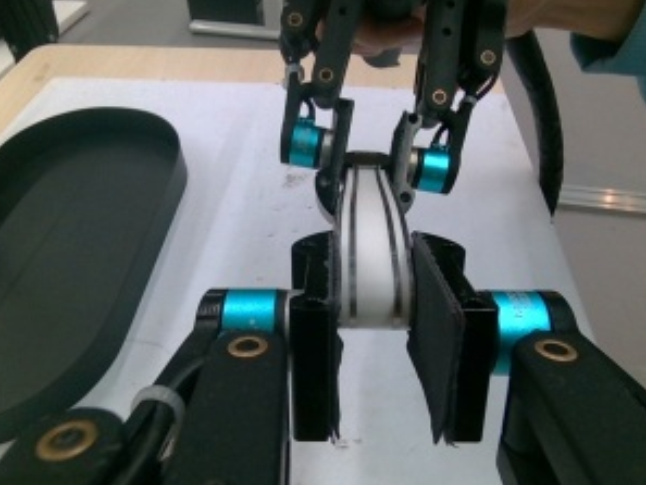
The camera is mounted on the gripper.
nearer of point (634, 329) and the handle at pixel (368, 259):
The handle at pixel (368, 259)
more remote of point (629, 94) and point (51, 299):
Point (629, 94)
point (553, 403) depth (from camera):
5.7 centimetres
farther of point (303, 212) and point (25, 320):
Point (303, 212)
